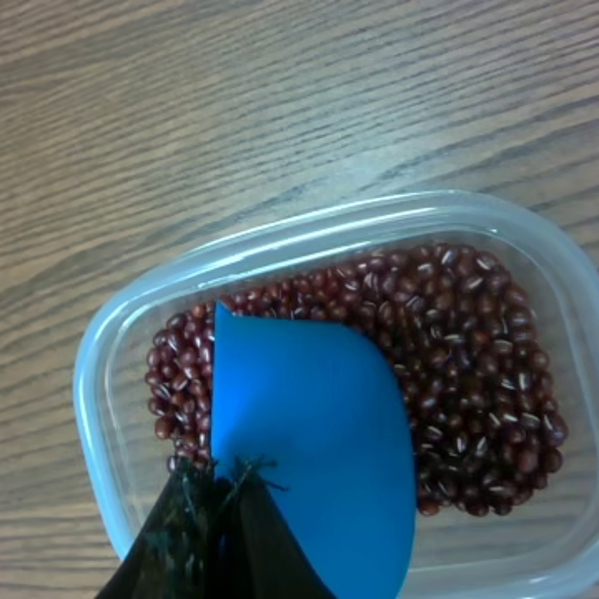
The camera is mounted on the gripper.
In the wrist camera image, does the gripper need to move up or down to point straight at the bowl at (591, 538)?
Down
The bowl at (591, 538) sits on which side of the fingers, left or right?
Right
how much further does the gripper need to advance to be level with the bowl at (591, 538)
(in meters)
0.030 metres
